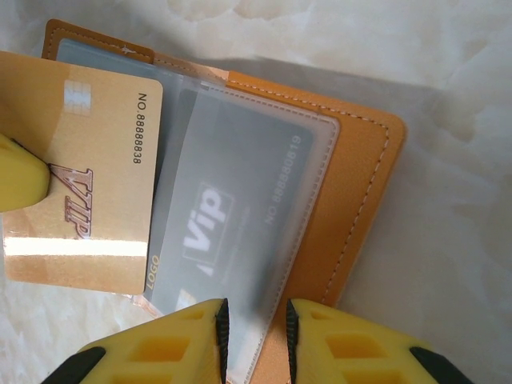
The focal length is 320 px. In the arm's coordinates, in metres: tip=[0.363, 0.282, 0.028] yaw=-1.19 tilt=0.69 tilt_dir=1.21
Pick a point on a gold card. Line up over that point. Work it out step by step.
Gold card: pixel (88, 120)
Going straight down, the gripper lands at: (268, 307)
Offset right in the picture ≈ -0.058 m
Offset up in the picture ≈ 0.062 m
Picture right, in the arm's axes = (cos(yaw), sin(yaw)) = (cos(-1.19), sin(-1.19)) = (0.372, -0.928)
Picture up, in the arm's axes = (-sin(yaw), cos(yaw)) = (0.928, 0.372)
Move = offset right × picture right + offset up × picture up = -0.058 × (0.372, -0.928) + 0.062 × (0.928, 0.372) = (0.036, 0.077) m
Goal = tip + move = (0.363, 0.282) + (0.036, 0.077) = (0.399, 0.359) m
Distance to move = √(0.036² + 0.077²) = 0.085 m
Lined up before the move (within 0.02 m)? 0.085 ≥ 0.02, so no
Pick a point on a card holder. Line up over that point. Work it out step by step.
Card holder: pixel (366, 147)
Going straight down, the gripper lands at: (268, 307)
Offset right in the picture ≈ 0.030 m
Offset up in the picture ≈ 0.048 m
Picture right, in the arm's axes = (cos(yaw), sin(yaw)) = (cos(-1.19), sin(-1.19)) = (0.372, -0.928)
Picture up, in the arm's axes = (-sin(yaw), cos(yaw)) = (0.928, 0.372)
Move = offset right × picture right + offset up × picture up = 0.030 × (0.372, -0.928) + 0.048 × (0.928, 0.372) = (0.056, -0.010) m
Goal = tip + move = (0.363, 0.282) + (0.056, -0.010) = (0.419, 0.272) m
Distance to move = √(0.056² + (-0.010)²) = 0.057 m
Lined up before the move (within 0.02 m)? 0.057 ≥ 0.02, so no
